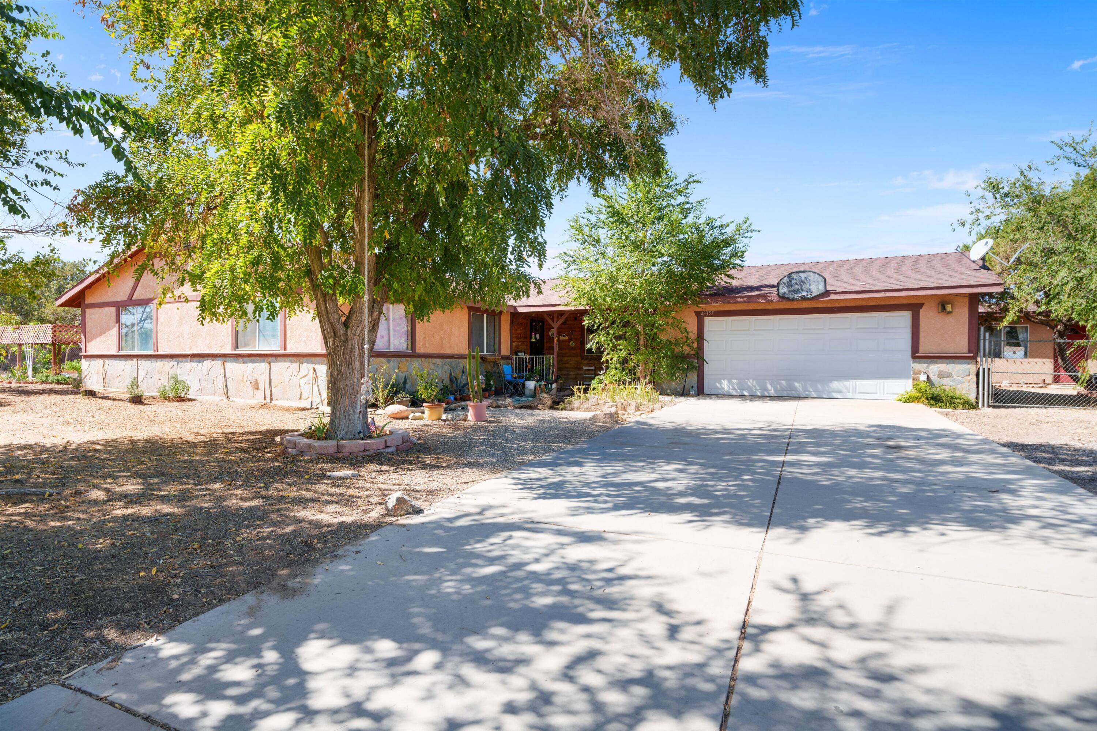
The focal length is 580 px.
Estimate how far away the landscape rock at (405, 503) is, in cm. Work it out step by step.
Endpoints: (386, 512), (422, 507)
Physical span ≈ 28.4 cm
Span in pixels = √((422 − 386)² + (512 − 507)²) = 36 px
Distance = focal length × physical span ÷ span in pixels = 580 × 28.4 ÷ 36 = 457.6 cm
